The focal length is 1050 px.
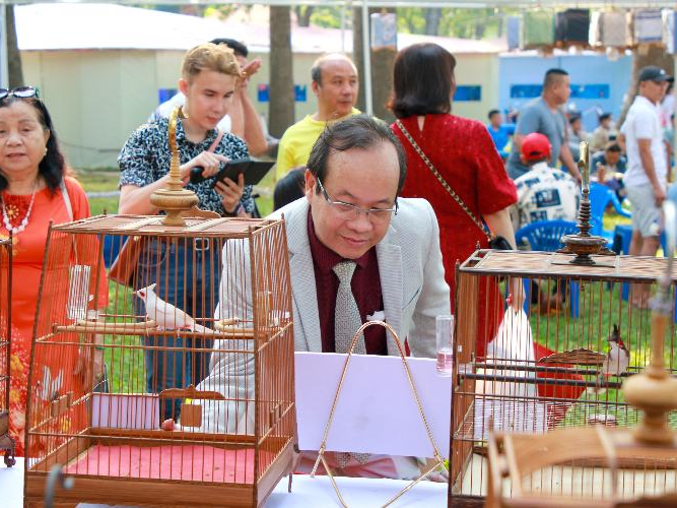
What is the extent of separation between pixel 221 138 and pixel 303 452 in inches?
71.2

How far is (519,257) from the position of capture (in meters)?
2.16

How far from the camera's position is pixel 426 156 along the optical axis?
161 inches

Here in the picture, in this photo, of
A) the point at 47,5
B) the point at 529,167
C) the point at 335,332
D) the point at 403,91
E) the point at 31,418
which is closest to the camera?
the point at 31,418

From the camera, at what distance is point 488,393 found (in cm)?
209

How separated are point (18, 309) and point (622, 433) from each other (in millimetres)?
2368

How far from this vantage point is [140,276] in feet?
11.2

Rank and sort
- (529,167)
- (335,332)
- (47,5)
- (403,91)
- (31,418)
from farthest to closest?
1. (47,5)
2. (529,167)
3. (403,91)
4. (335,332)
5. (31,418)

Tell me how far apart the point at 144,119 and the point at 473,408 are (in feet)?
28.9

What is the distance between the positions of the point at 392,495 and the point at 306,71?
333 inches

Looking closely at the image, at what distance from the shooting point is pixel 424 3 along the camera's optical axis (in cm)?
880

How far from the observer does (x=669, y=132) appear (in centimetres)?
1409

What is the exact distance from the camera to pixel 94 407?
2284mm

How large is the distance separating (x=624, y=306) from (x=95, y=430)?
6463 millimetres

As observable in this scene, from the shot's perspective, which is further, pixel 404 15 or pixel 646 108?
pixel 404 15

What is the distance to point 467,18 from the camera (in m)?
10.9

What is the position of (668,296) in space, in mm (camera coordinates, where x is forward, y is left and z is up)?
(1138, -356, -45)

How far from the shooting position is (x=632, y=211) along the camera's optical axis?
8236mm

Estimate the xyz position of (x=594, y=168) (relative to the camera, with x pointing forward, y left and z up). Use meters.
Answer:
(13.57, -3.29, 1.11)

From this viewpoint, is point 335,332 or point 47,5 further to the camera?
point 47,5

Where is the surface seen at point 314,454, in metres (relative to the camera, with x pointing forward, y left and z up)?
(2.42, 0.06, -0.46)

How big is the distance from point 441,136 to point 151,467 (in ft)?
7.74

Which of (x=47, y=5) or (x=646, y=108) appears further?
(x=47, y=5)
